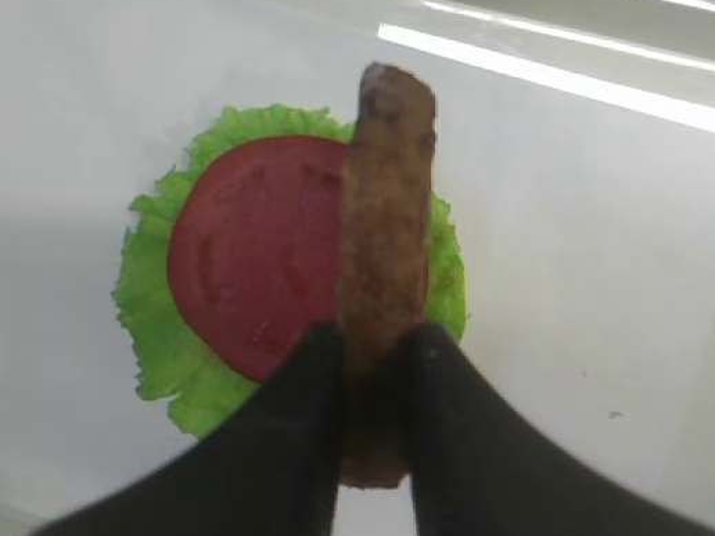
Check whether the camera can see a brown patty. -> yep
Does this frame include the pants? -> nope
